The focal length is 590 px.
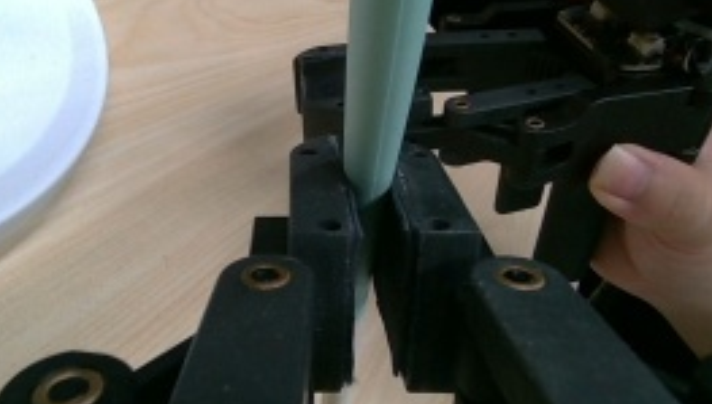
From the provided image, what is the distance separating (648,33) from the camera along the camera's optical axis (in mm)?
186

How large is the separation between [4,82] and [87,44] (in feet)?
0.127

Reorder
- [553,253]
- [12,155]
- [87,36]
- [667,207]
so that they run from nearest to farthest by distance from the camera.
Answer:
1. [12,155]
2. [667,207]
3. [87,36]
4. [553,253]

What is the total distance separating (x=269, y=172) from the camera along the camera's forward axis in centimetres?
25.4

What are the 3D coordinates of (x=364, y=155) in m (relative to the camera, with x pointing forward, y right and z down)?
(0.092, 0.001, -0.007)

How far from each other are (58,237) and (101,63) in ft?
0.231

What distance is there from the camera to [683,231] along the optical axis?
7.87 inches

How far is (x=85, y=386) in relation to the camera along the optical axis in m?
0.060

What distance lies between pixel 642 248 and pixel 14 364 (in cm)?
21.0

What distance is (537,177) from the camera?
0.184m

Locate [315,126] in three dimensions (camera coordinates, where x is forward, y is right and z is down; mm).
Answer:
(205, -15, -27)

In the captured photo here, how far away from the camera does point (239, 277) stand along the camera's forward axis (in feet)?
0.243

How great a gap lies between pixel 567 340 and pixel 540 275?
0.013 metres

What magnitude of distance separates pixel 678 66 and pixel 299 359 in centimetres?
17.0

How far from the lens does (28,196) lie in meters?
0.164

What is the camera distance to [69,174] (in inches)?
7.44

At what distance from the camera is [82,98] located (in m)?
0.195

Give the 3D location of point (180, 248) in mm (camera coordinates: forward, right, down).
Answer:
(202, -62, 16)

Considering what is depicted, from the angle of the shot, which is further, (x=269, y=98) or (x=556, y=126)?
(x=269, y=98)

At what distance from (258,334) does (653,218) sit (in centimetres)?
16.7

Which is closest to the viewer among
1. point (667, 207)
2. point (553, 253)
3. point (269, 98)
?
point (667, 207)

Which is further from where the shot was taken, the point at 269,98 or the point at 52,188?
the point at 269,98
